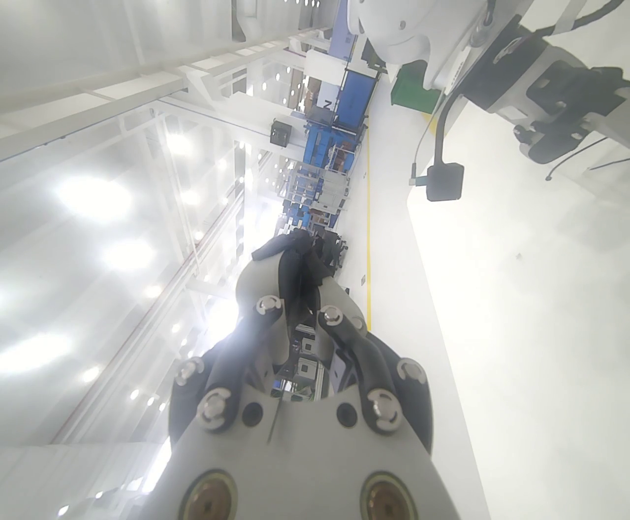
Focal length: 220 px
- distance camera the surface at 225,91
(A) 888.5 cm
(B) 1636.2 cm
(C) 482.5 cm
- A
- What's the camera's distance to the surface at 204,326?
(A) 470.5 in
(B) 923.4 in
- A
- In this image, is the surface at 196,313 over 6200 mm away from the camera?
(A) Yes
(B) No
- A
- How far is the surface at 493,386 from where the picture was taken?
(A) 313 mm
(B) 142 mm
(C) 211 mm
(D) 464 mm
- A
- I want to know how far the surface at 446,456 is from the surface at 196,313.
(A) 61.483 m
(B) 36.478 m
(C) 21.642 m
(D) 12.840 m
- D
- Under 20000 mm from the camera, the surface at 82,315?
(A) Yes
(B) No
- A
